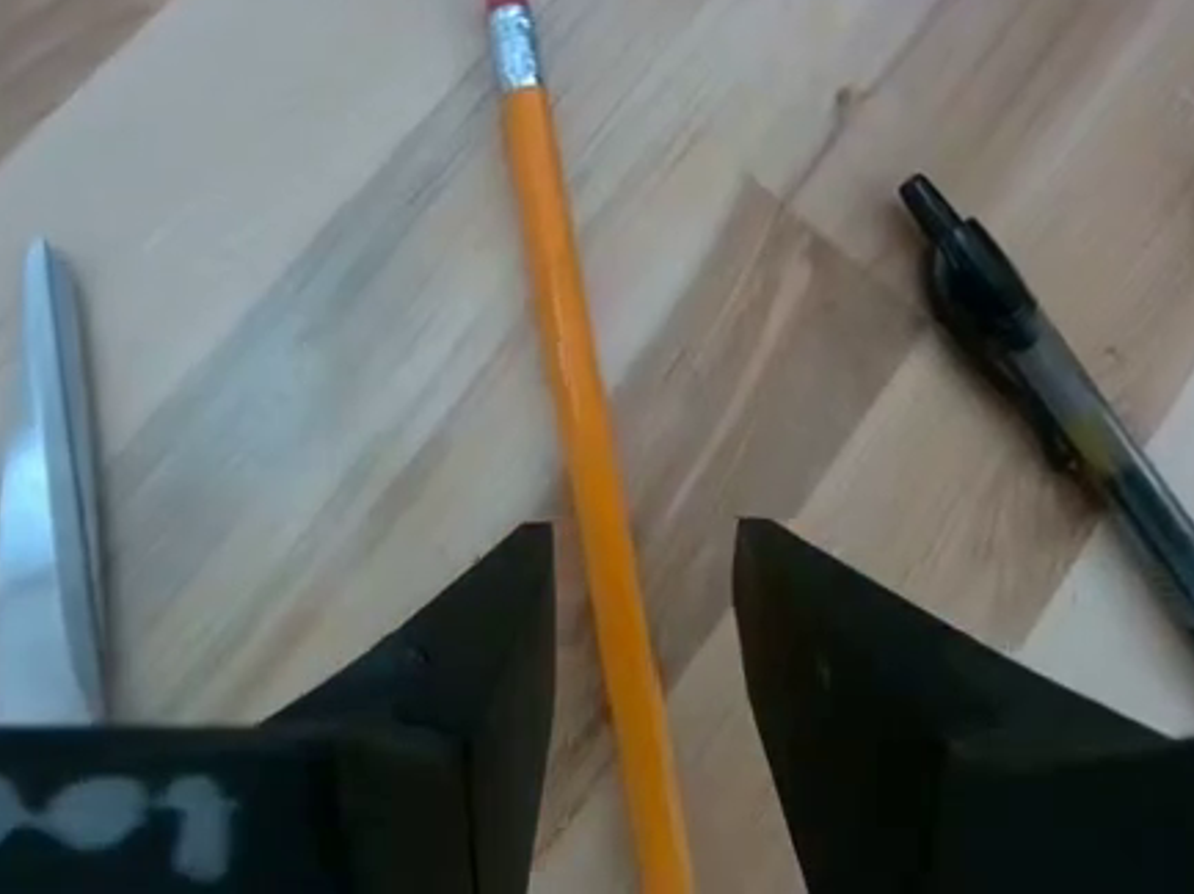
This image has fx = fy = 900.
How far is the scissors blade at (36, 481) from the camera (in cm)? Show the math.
True size: about 1.2 cm
Edges: (1, 481), (95, 481)
Size in the image = 95 - 1 = 94 px
Depth = focal length * true size / size in the image = 900 * 1.2 / 94 = 11.5 cm
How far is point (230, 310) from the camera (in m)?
0.13
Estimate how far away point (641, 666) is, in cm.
13.0
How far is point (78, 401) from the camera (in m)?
0.13
